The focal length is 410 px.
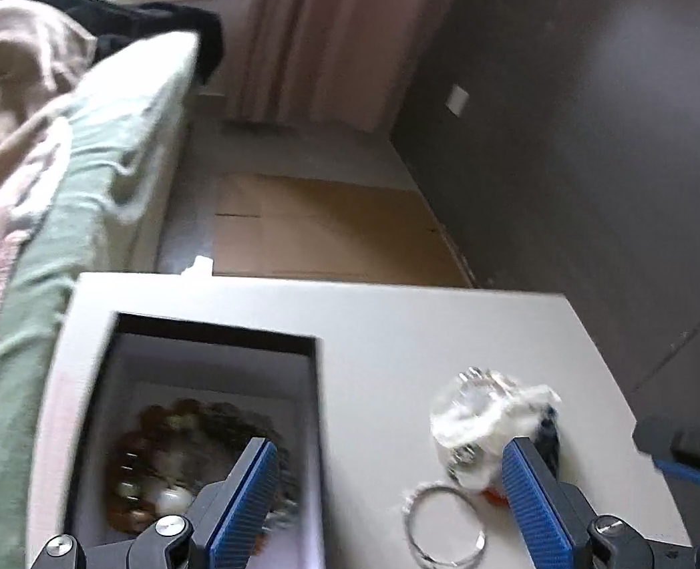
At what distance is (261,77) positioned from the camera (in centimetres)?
132.6

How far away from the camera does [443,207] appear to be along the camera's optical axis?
128.5 centimetres

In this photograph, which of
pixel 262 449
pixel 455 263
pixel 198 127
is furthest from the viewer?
pixel 198 127

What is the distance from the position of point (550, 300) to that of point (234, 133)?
136.4 cm

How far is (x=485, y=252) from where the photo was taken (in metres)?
1.064

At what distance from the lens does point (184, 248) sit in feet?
3.097

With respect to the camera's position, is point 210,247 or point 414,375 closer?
point 414,375

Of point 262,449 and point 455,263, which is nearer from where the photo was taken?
point 262,449

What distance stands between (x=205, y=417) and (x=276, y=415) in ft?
0.160

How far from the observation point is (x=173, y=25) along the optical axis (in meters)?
0.848

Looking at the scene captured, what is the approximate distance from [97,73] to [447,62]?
3.660 feet

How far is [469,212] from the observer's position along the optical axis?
3.755ft

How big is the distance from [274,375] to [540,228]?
83.1 cm

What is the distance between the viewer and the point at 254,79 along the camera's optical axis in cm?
133.8

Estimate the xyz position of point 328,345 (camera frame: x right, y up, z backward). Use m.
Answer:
(-0.014, -0.040, -0.270)

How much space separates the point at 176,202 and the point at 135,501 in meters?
1.051

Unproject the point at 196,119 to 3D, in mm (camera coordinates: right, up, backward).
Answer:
(-607, 658, -1453)

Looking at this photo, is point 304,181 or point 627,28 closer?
point 627,28

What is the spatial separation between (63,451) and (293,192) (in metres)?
1.122

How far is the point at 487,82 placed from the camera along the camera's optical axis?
1.066 metres

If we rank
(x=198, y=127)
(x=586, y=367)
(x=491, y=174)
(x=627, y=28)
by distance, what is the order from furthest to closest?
1. (x=198, y=127)
2. (x=491, y=174)
3. (x=627, y=28)
4. (x=586, y=367)

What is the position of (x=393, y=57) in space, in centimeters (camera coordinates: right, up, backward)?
(14.0, 85.7, -137.2)

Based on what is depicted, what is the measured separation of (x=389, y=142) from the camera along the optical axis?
1.699m
